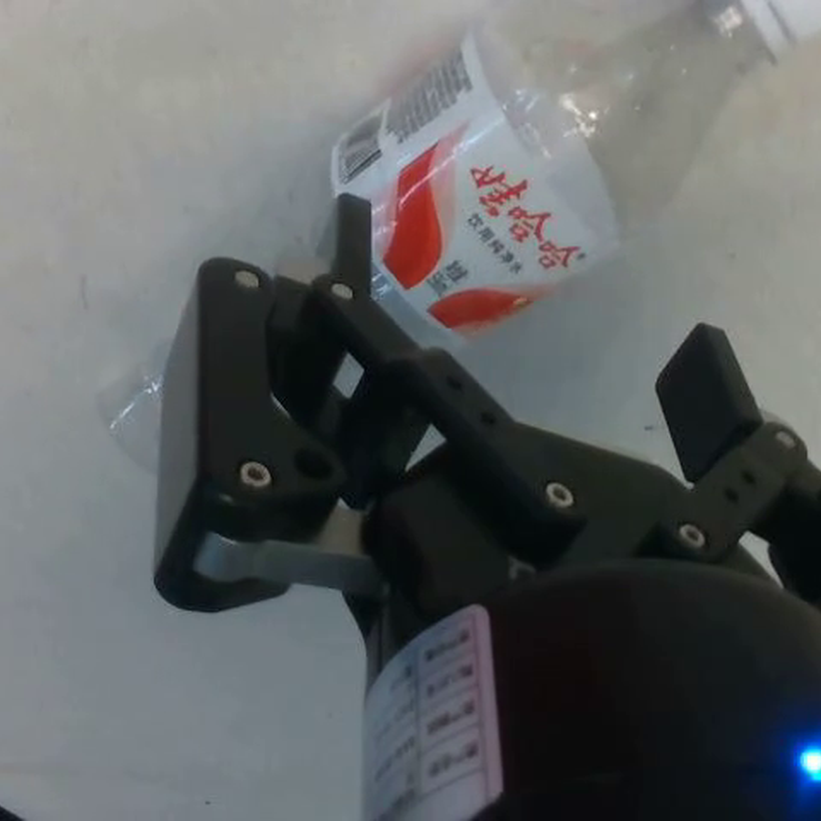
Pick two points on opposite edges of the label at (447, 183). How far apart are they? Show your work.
Actual size ~ 6.4 cm
Endpoints: (387, 102), (533, 298)
Apparent size = sqrt((533 - 387)**2 + (298 - 102)**2) = 244 px
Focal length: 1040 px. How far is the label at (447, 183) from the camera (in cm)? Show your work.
Depth = focal length * actual size / apparent size = 1040 * 6.4 / 244 = 27.3 cm
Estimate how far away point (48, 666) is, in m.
0.52
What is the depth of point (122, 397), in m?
0.38
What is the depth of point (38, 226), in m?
0.33
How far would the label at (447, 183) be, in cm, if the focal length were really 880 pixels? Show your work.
Depth = focal length * actual size / apparent size = 880 * 6.4 / 244 = 23.1 cm
